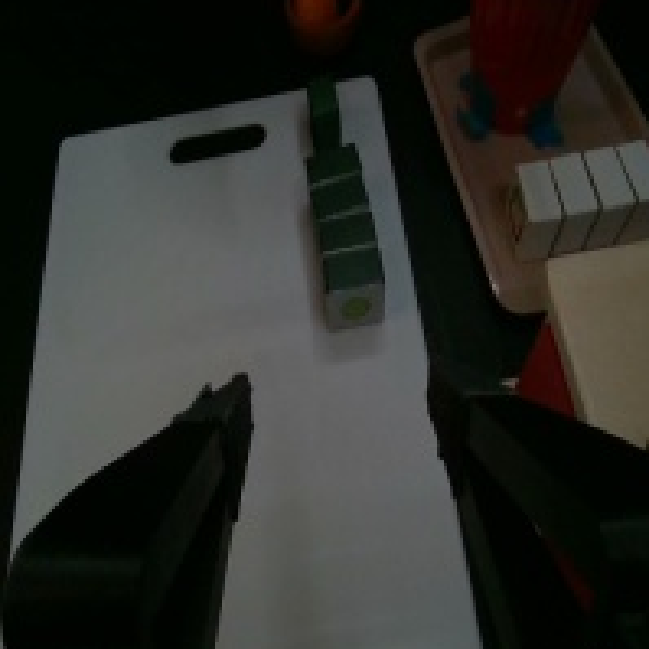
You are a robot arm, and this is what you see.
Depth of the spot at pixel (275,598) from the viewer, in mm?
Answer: 288
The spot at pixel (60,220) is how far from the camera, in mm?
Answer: 418
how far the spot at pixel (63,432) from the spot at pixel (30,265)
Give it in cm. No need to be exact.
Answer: 12
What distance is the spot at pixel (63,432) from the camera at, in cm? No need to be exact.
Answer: 34
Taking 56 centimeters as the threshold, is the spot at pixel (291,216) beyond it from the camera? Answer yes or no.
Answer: no
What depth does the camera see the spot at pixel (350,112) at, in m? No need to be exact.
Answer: 0.44
